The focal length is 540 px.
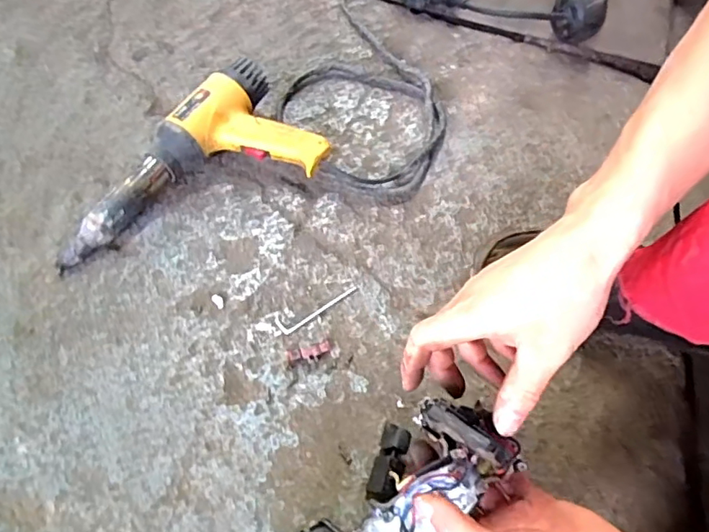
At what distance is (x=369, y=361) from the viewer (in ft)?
1.659

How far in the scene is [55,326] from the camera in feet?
1.658

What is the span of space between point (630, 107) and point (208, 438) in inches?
26.47

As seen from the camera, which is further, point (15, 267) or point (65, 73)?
point (65, 73)

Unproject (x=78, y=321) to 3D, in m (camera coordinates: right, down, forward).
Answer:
(-0.257, 0.052, 0.509)

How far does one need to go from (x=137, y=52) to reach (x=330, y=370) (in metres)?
0.516

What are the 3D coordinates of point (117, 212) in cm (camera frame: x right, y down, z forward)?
(-23.7, -5.3, 54.5)

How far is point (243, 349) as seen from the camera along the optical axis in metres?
0.504

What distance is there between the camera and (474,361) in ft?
1.361

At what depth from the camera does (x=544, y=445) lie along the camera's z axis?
0.475 metres

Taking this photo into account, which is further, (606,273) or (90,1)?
(90,1)

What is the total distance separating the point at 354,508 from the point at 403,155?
393 millimetres

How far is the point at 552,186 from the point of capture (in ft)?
2.104

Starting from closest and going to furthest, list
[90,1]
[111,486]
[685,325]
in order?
[685,325] < [111,486] < [90,1]

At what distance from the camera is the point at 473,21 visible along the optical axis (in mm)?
798

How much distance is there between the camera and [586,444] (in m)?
0.480

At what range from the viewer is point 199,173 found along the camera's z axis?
2.030 feet

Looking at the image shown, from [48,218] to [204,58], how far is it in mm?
297

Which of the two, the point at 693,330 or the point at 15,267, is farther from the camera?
the point at 15,267

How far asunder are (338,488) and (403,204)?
30.8 centimetres

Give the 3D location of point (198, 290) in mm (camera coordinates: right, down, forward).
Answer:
(-153, 25, 534)

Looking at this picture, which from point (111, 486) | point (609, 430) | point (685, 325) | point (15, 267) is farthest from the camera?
point (15, 267)

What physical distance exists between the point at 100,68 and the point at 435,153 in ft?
1.458
